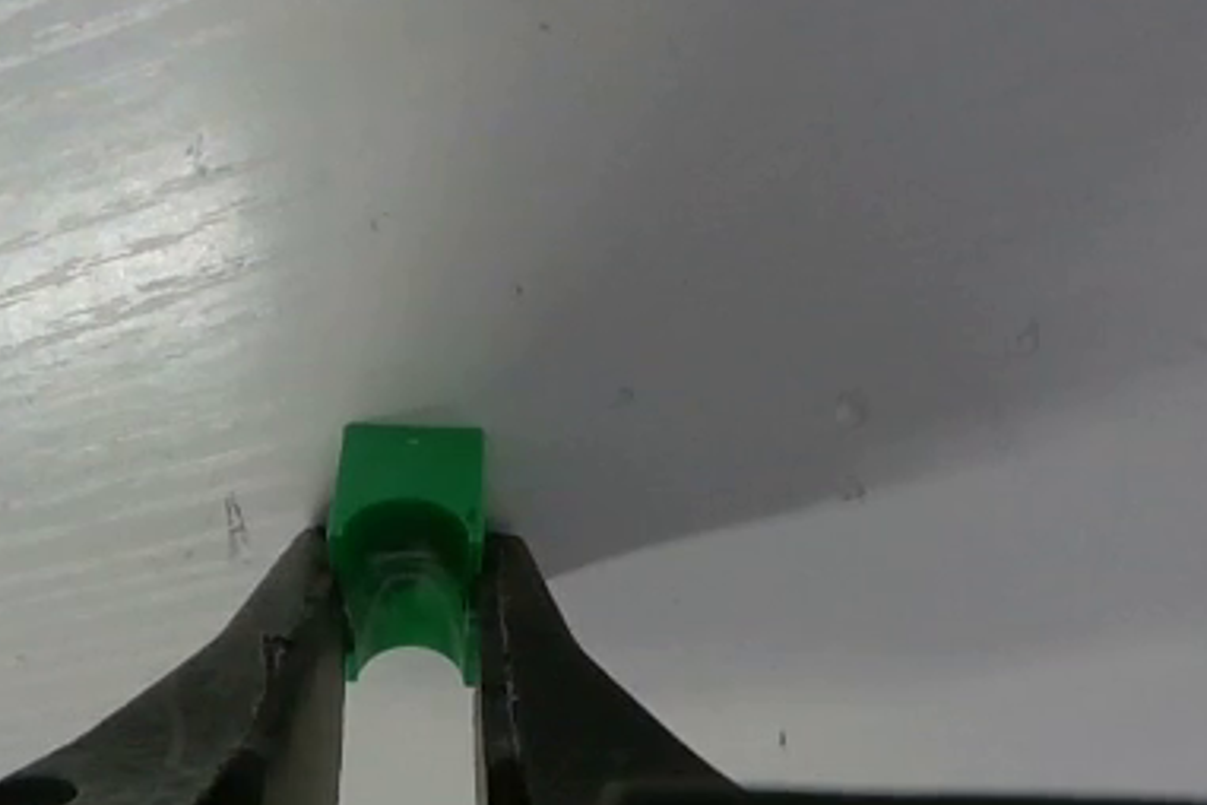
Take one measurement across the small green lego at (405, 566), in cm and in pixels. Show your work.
True size ≈ 2.4 cm
Endpoints: (403, 649), (409, 427)
Apparent size = √((409 − 403)² + (649 − 427)²) = 222 px
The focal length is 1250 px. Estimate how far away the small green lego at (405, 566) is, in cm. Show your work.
Depth = focal length × true size / apparent size = 1250 × 2.4 / 222 = 13.5 cm
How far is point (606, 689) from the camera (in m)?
0.096
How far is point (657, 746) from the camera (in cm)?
8.4
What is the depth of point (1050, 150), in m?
0.118
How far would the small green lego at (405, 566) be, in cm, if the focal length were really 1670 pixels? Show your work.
Depth = focal length × true size / apparent size = 1670 × 2.4 / 222 = 18.1 cm
